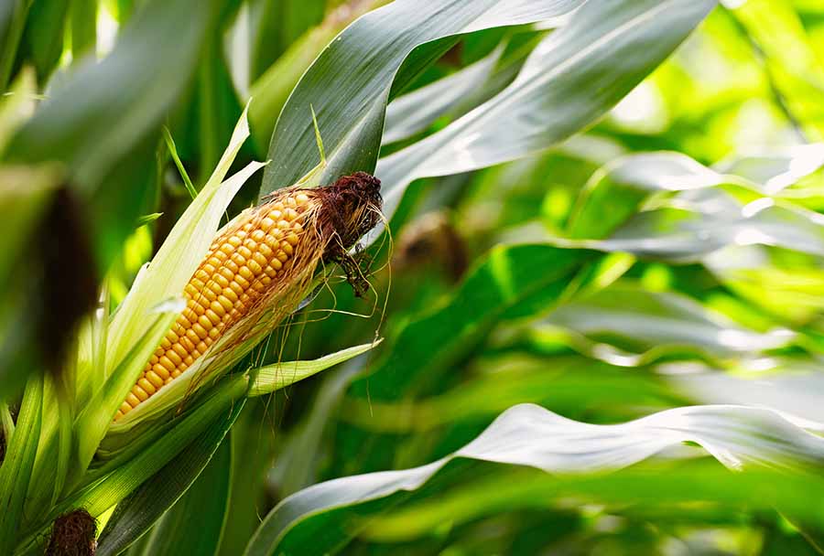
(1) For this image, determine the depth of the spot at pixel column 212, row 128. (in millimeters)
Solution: The spot at pixel column 212, row 128 sits about 954 millimeters away.
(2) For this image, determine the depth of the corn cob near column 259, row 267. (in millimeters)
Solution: The corn cob near column 259, row 267 sits about 641 millimeters away.
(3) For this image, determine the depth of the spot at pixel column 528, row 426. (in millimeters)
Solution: The spot at pixel column 528, row 426 sits about 742 millimeters away.
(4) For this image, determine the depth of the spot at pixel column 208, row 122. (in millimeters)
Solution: The spot at pixel column 208, row 122 sits about 951 millimeters away.
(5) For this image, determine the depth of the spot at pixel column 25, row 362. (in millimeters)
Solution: The spot at pixel column 25, row 362 sits about 418 millimeters away.
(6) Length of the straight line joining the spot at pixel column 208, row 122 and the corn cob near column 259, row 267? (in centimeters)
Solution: ~34.4 centimeters
